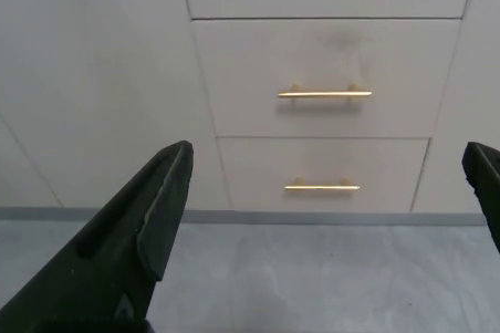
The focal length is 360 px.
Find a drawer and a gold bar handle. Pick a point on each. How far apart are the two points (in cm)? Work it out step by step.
Drawer: pixel (379, 164), depth ≈ 77.2 cm
Gold bar handle: pixel (299, 186), depth ≈ 80.9 cm
Offset across the image ≈ 18.0 cm
Depth offset = 80.9 − 77.2 = 3.7 cm
Total distance = √(offset across the image² + depth offset²) = √(18.0² + 3.7²) = 18.4 cm
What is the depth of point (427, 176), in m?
0.796
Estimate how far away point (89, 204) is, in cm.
88.6
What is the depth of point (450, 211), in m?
0.886
